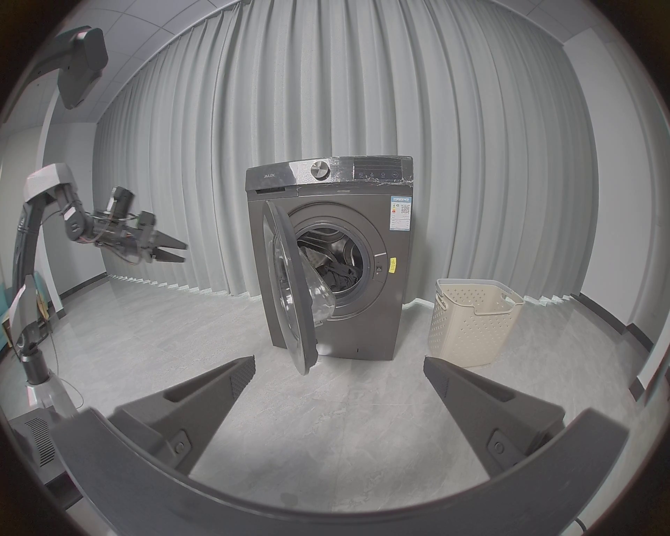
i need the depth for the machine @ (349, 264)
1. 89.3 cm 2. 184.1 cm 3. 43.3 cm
1. 89.3 cm
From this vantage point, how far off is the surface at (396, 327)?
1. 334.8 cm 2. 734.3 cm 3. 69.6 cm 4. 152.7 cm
3. 69.6 cm
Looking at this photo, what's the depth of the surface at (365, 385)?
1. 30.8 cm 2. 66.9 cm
2. 66.9 cm
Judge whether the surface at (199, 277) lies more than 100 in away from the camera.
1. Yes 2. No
2. No
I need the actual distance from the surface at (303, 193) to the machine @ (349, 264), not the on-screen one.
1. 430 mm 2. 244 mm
1. 430 mm
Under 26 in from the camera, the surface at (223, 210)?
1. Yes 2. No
2. No
